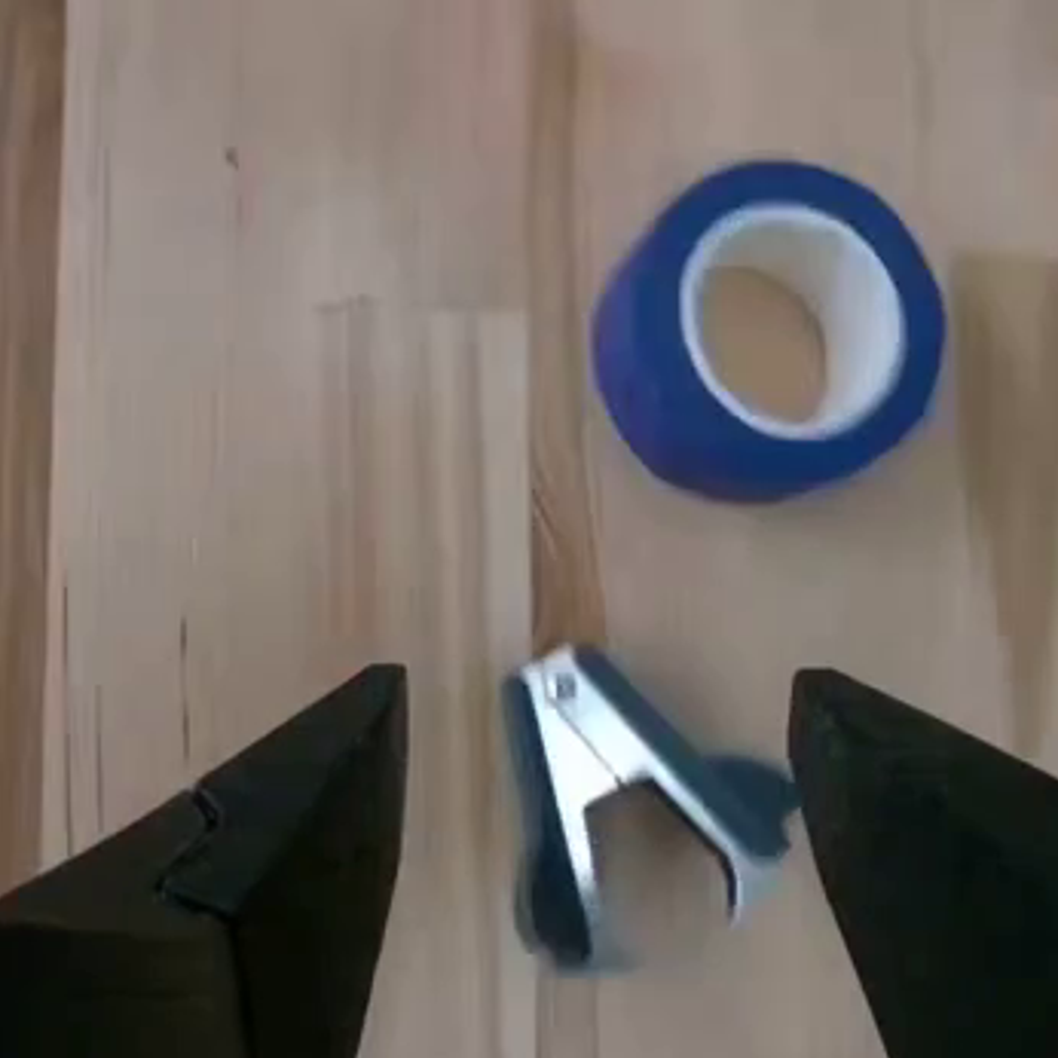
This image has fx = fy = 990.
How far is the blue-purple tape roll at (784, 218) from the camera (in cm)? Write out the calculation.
Real size ≈ 6.5 cm
Edge pixels: (609, 410), (921, 254)
Size in pixels = √((921 - 609)² + (410 - 254)²) = 349 px
Depth = focal length · real size / size in pixels = 990 · 6.5 / 349 = 18.4 cm
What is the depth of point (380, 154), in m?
0.195
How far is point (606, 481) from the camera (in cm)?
19.8
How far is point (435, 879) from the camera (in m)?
0.186
